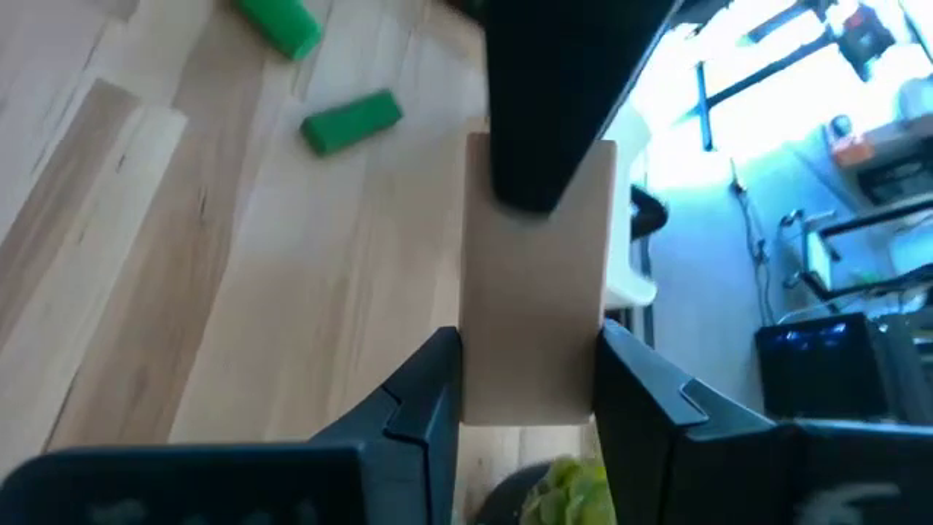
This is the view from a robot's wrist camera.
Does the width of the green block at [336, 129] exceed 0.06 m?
nope
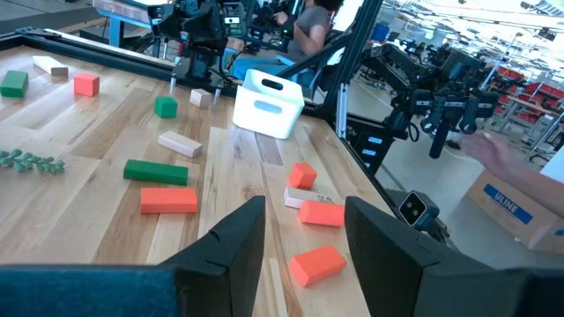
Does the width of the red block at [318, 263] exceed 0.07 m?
nope
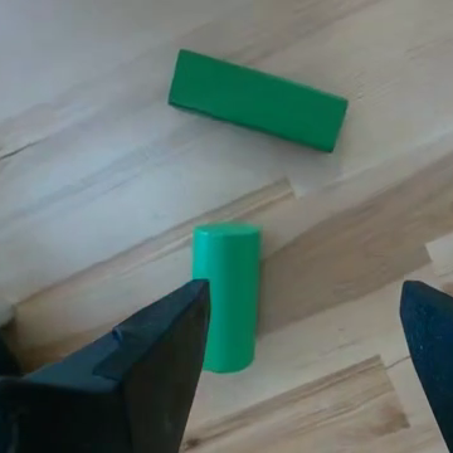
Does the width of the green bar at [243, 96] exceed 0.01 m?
yep
